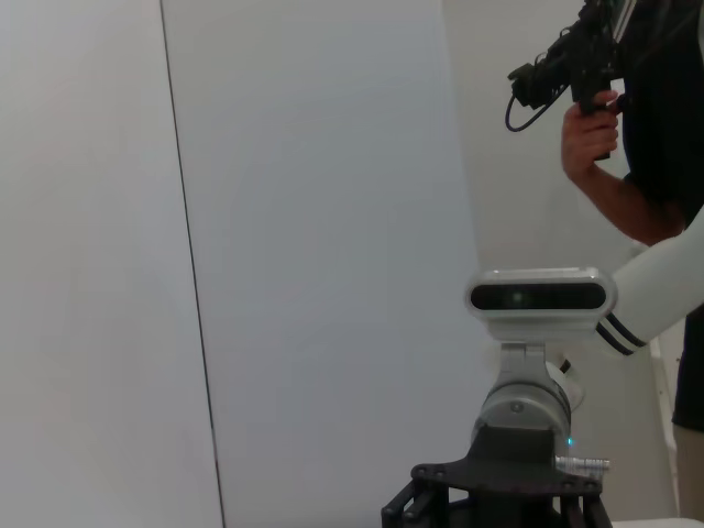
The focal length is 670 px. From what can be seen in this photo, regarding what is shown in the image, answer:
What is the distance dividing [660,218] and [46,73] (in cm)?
78.9

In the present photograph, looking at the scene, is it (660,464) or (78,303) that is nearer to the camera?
(78,303)

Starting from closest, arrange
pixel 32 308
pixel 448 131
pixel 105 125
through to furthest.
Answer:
1. pixel 32 308
2. pixel 105 125
3. pixel 448 131

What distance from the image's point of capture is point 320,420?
830 millimetres

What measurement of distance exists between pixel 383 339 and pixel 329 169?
227 millimetres

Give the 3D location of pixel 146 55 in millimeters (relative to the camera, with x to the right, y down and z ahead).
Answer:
(-247, -265, 846)

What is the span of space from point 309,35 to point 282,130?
0.426 feet

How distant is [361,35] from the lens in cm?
87.3

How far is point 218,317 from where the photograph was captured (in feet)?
2.797

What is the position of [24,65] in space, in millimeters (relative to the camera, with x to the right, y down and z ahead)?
(-296, -187, 627)

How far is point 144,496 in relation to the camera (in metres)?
0.697

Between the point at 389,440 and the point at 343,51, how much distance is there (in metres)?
0.498

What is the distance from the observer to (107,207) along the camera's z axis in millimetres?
712

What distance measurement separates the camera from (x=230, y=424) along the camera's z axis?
2.759 ft

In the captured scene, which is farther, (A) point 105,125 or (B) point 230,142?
(B) point 230,142

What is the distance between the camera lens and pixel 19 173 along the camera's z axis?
59.7 centimetres

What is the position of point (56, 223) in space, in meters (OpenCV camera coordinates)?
(-0.270, -0.040, 0.633)

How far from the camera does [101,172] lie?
0.713m

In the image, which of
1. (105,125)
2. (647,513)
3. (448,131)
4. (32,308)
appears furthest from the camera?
(647,513)

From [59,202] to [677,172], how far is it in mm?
748

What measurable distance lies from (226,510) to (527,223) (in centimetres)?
107.5

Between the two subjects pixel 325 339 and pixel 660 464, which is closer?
pixel 325 339

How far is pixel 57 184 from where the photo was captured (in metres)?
0.644
